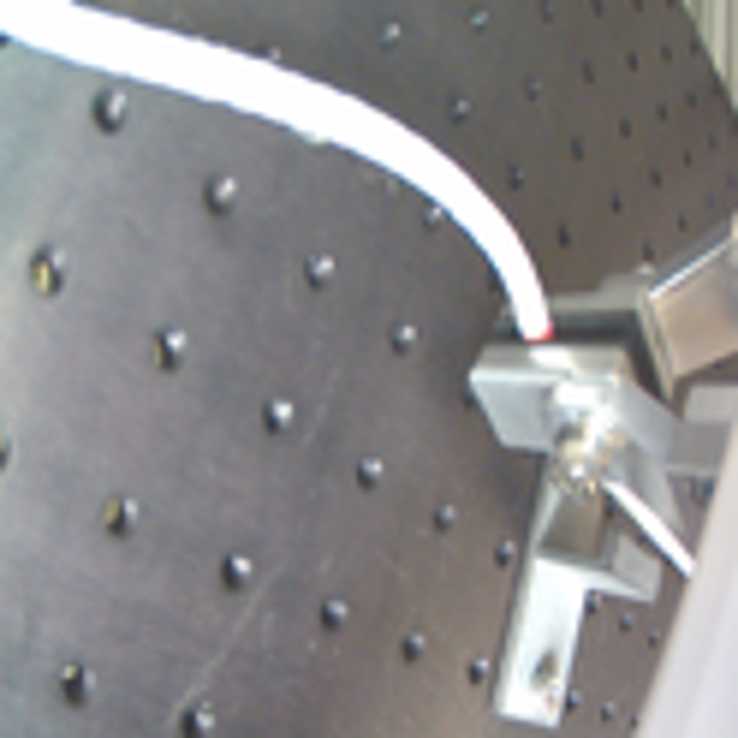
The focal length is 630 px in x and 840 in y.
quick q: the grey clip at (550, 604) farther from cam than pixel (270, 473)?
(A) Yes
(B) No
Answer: (A) Yes
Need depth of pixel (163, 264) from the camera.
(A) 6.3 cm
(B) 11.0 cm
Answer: (B) 11.0 cm
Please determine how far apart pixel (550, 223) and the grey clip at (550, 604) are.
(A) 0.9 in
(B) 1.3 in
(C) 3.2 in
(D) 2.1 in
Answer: (C) 3.2 in
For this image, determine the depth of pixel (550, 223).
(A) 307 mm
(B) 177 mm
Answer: (B) 177 mm
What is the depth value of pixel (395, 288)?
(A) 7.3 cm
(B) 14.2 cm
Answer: (B) 14.2 cm
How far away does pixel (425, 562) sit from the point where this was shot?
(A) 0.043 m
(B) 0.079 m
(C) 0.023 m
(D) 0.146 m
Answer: (D) 0.146 m
